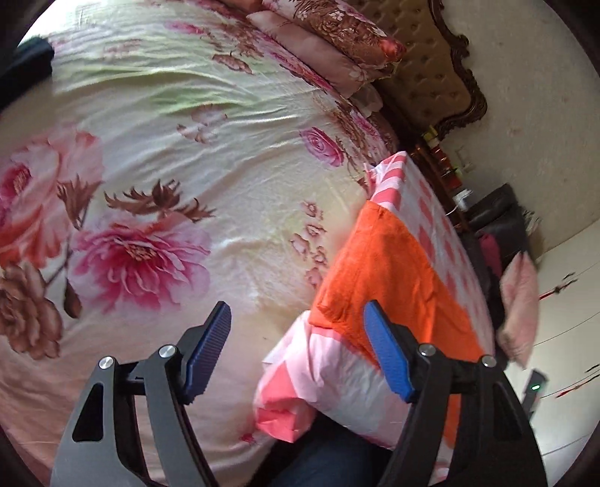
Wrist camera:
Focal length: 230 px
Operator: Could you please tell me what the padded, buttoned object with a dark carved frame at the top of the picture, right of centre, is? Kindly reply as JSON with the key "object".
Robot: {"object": "headboard"}
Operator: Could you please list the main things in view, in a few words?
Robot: Bed, floral sheet, pillows, headboard, cloths, gripper
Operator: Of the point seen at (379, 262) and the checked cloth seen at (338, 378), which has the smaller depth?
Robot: The checked cloth, I think.
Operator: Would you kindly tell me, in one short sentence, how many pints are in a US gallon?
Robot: There are 8 pints in a US gallon.
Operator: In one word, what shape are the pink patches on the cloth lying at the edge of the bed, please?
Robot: Square
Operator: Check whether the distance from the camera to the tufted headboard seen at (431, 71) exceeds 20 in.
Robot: Yes
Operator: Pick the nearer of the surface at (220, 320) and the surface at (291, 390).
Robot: The surface at (220, 320) is closer.
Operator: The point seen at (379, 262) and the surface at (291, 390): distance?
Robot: Roughly 5.5 in in a straight line.
